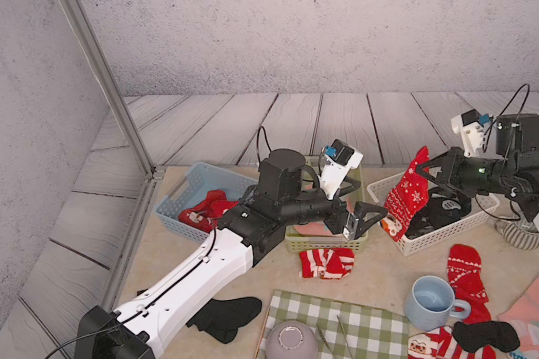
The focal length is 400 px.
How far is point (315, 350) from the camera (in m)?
0.850
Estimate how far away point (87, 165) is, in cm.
95.4
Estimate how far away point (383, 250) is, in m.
1.038
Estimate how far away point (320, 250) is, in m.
0.999
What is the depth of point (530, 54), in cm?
99.7
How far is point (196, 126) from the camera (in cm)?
116.6
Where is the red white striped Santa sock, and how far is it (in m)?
(472, 336), 0.876 m
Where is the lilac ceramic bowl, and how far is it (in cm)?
(292, 345), 81.0 cm
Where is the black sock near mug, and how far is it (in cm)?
(503, 335), 85.8 cm
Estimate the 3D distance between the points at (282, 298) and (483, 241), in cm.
55.2
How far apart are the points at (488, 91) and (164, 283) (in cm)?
96.7
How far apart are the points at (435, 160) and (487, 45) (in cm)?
45.1
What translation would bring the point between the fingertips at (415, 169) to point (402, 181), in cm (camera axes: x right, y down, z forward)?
-1.8, 2.3, 3.6
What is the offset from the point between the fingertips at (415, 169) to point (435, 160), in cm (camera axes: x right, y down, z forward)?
2.5, -1.4, -3.9
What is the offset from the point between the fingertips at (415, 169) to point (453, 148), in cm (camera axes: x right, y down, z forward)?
3.8, -2.8, -9.6
